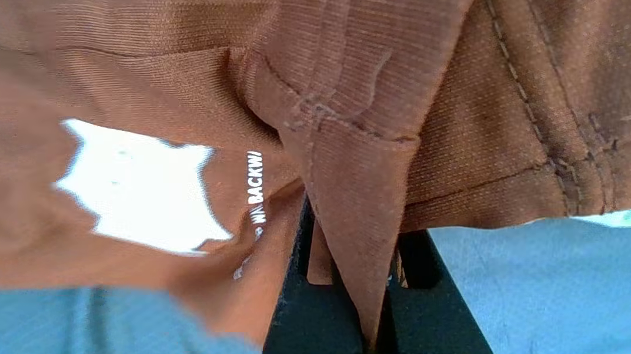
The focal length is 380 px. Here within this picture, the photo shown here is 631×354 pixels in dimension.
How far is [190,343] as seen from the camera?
267mm

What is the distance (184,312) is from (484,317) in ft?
0.774

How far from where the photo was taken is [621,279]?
309 millimetres

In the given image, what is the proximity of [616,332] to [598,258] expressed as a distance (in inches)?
2.96

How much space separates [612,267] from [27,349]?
447mm

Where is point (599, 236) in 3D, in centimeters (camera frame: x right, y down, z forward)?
(22.8, 4.8, 29.6)

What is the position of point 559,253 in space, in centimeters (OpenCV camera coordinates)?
(19.7, 6.2, 29.9)

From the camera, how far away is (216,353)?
0.891ft

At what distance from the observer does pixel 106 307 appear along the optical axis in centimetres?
25.4

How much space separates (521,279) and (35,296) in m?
0.355

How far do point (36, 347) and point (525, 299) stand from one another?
36.7 centimetres

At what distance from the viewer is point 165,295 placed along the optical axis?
0.251 metres

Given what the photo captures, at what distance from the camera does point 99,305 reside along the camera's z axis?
254mm

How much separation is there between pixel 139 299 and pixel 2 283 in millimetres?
82

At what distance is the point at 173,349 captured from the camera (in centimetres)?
26.8

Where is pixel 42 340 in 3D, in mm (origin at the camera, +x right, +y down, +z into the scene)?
(-184, 110, 255)

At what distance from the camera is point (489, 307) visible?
307 millimetres

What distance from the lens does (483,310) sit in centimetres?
30.7
